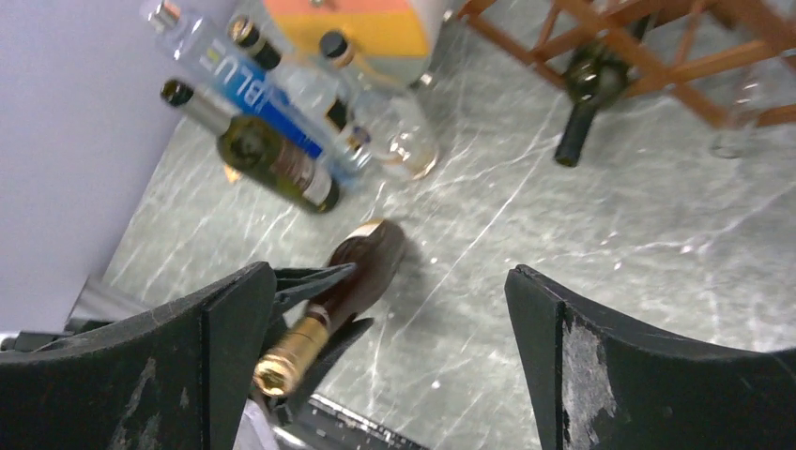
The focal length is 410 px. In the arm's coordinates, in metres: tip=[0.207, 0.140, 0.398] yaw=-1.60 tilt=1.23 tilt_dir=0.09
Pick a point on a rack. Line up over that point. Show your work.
Rack: pixel (648, 62)
Where the gripper would land: (505, 340)
Gap right in the image ≈ 0.182 m
Gap up in the image ≈ 0.268 m
Image right, in the arm's axes = (cos(yaw), sin(yaw)) = (cos(-1.60), sin(-1.60)) = (-0.029, -1.000)
Image up, in the arm's axes = (-sin(yaw), cos(yaw)) = (1.000, -0.029)
Move = gap right × image right + gap up × image up = 0.182 × (-0.029, -1.000) + 0.268 × (1.000, -0.029) = (0.263, -0.190) m
New position = tip + move = (0.207, 0.140) + (0.263, -0.190) = (0.470, -0.050) m
Length of the move = √(0.263² + (-0.190)²) = 0.324 m
Lined up before the move (within 0.02 m)? 0.324 ≥ 0.02, so no
